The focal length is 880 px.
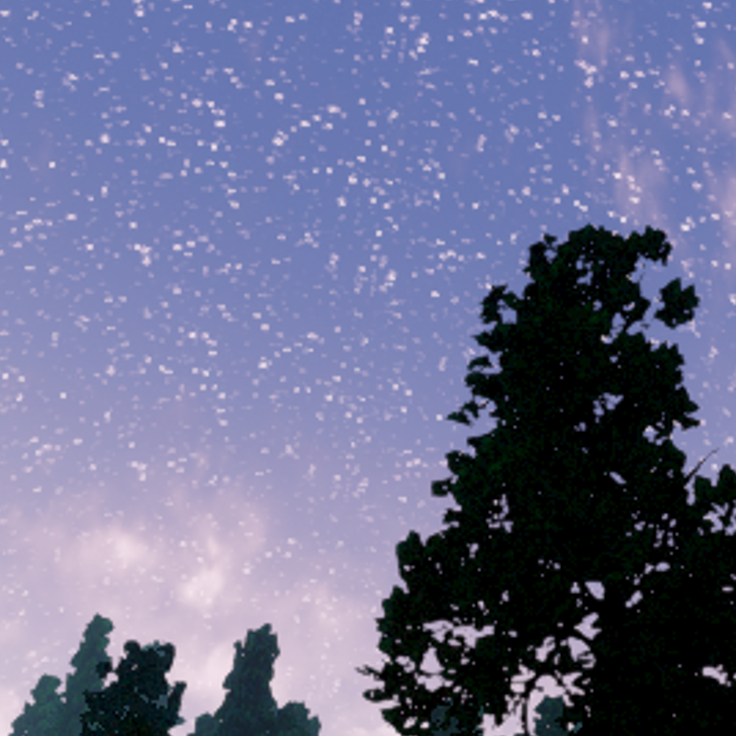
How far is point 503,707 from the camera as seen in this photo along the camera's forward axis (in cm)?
3924

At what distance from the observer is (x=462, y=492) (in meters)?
29.5

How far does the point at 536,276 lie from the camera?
47682 millimetres

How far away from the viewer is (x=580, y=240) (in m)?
47.5

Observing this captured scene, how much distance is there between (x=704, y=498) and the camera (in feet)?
103

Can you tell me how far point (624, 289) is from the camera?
45370 millimetres

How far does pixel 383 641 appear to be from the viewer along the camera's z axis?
34041 mm
